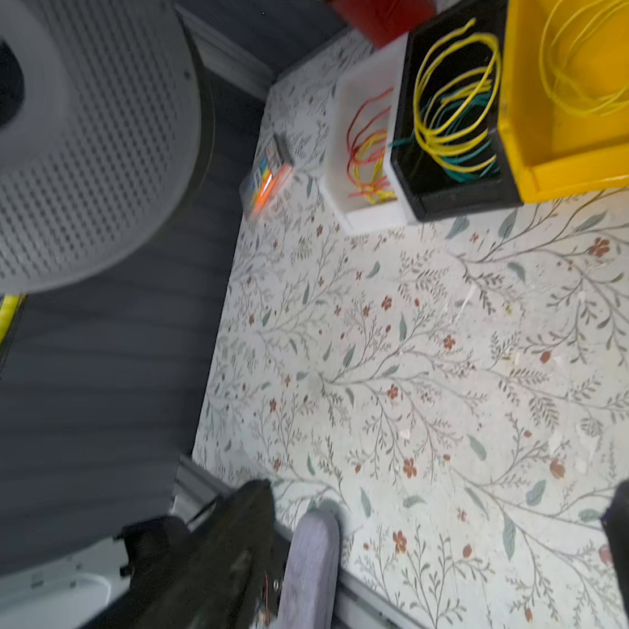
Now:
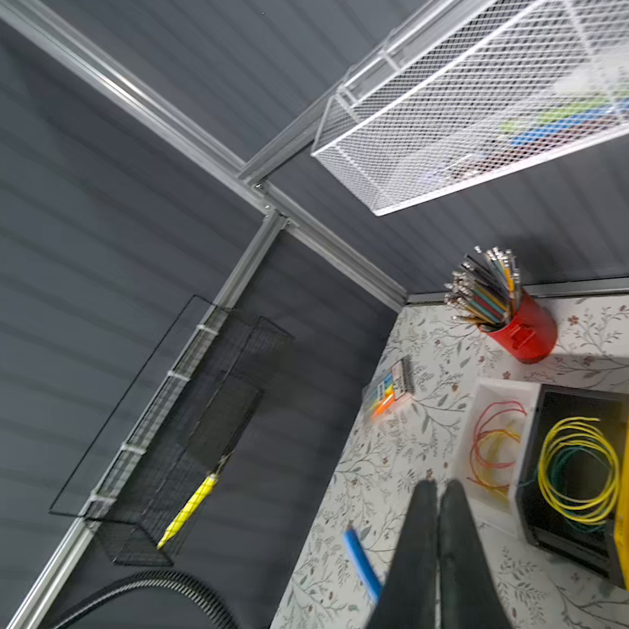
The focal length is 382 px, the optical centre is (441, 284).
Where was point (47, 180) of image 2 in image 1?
out of view
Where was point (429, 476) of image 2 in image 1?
[319, 231]
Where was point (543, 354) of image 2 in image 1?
hidden
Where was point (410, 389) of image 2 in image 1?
[288, 162]
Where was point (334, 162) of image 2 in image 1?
out of view
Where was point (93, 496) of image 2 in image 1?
out of view
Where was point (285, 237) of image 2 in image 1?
out of view
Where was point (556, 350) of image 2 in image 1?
hidden
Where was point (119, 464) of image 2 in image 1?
out of view
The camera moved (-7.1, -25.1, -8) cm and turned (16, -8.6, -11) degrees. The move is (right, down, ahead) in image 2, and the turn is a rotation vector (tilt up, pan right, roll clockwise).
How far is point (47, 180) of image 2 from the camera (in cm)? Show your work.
Same point in image 1: out of view, so can't triangulate
Depth by eye: about 61.1 cm
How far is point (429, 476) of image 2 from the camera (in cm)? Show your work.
Same point in image 1: (319, 231)
Lens distortion: small, but non-square pixels can throw off triangulation
Depth by eye: about 67.4 cm
